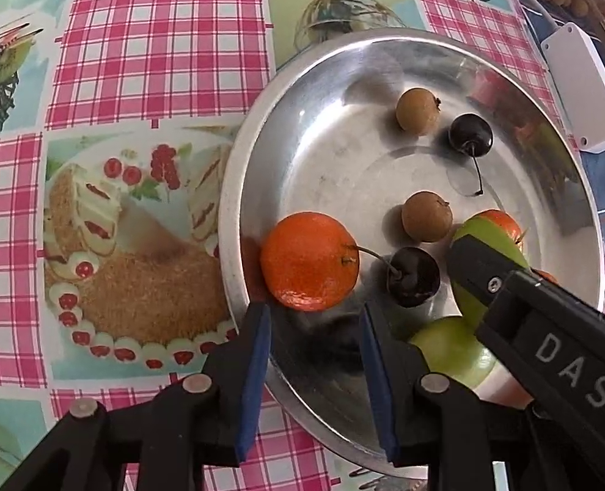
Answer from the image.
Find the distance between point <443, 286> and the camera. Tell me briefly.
191 mm or so.
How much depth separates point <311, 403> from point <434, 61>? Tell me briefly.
Roughly 56 mm farther from the camera.
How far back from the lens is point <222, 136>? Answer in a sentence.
I'd say 175 mm.
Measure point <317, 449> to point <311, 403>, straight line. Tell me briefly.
Around 43 mm.
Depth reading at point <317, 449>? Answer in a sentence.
Its depth is about 159 mm.
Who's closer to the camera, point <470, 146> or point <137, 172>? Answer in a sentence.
Point <137, 172> is nearer.
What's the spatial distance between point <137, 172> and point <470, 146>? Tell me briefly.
Approximately 180 mm.
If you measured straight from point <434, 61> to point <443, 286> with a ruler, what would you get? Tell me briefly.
Approximately 130 mm.
